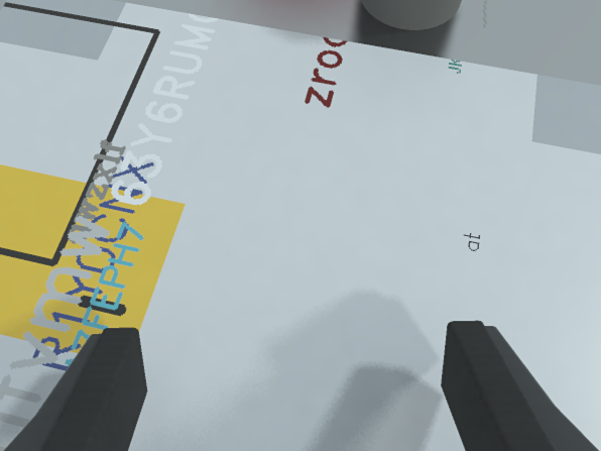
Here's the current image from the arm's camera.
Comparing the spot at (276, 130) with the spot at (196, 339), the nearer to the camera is the spot at (196, 339).
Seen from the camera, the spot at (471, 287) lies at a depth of 13.1 centimetres.
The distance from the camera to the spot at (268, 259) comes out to 13.4 centimetres.
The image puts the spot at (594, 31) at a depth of 16.6 centimetres.
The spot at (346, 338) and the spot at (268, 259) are 2.5 centimetres apart.
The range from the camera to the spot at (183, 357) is 12.4 centimetres.
